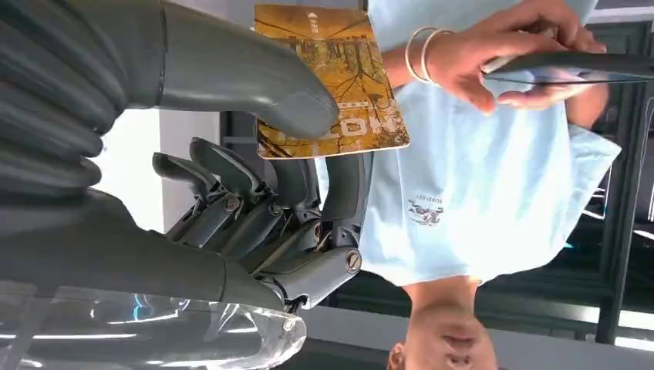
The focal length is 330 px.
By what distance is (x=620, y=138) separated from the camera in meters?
3.29

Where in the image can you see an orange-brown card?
(332,82)
